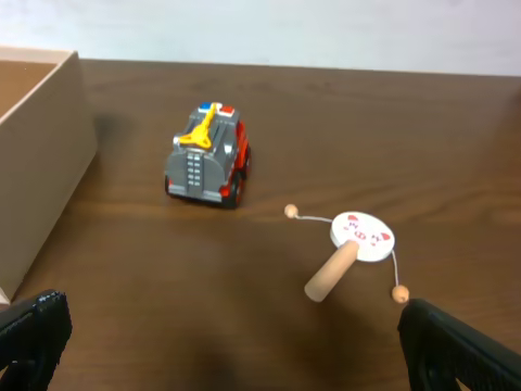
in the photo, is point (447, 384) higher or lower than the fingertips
Lower.
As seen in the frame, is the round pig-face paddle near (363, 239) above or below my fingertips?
Above.
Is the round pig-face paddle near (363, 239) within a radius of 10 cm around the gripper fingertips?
Nope.
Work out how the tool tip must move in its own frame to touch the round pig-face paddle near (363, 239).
Right 10.2 cm / down 7.6 cm / forward 16.5 cm.
